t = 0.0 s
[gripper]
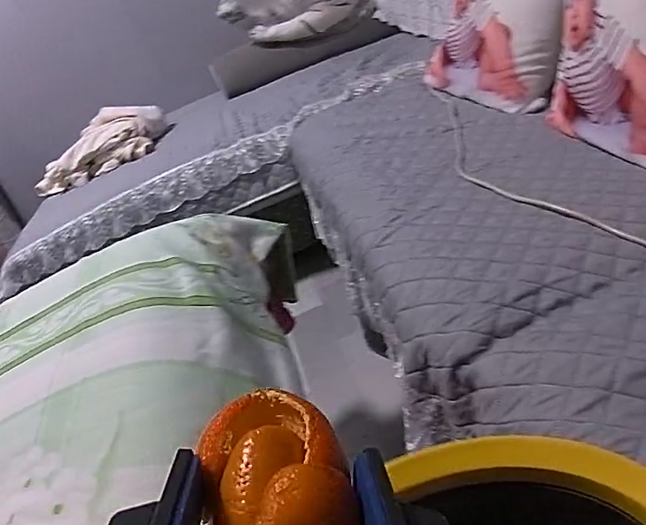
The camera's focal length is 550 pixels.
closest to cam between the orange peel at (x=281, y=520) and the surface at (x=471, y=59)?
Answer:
The orange peel at (x=281, y=520)
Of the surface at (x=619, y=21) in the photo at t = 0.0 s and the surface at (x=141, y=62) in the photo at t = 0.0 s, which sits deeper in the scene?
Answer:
The surface at (x=141, y=62) in the photo at t = 0.0 s
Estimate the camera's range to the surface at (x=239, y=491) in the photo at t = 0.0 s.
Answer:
Approx. 107 mm
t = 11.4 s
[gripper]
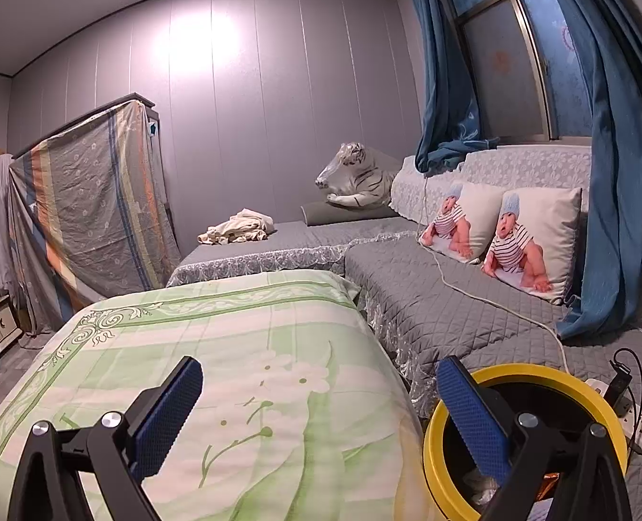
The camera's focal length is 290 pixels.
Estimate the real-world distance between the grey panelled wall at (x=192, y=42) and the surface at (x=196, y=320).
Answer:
Approx. 2598 mm
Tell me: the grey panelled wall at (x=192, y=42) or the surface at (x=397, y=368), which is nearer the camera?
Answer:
The surface at (x=397, y=368)
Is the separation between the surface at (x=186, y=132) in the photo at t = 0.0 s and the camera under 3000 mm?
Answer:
Yep
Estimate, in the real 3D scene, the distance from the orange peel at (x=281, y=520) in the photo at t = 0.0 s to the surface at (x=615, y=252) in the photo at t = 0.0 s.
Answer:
Approx. 576 mm
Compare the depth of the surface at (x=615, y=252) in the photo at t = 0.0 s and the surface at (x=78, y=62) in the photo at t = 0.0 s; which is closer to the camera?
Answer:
The surface at (x=615, y=252) in the photo at t = 0.0 s
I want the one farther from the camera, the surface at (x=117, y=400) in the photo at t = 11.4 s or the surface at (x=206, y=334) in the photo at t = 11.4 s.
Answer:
The surface at (x=206, y=334) in the photo at t = 11.4 s
